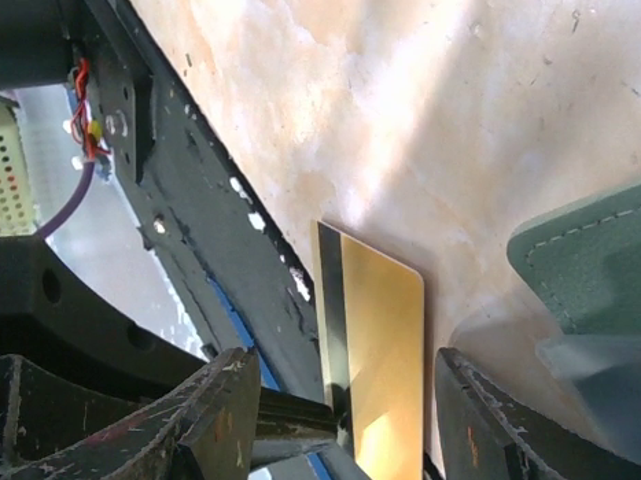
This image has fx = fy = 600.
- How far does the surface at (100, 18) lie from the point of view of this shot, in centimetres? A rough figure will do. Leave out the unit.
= 29
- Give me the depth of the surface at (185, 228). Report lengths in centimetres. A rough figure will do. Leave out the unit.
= 29
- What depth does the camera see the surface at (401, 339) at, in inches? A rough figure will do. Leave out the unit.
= 6
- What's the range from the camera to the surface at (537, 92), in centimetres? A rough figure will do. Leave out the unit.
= 10
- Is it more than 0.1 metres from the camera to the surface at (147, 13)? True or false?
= true
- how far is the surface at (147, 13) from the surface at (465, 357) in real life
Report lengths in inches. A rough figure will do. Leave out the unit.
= 8
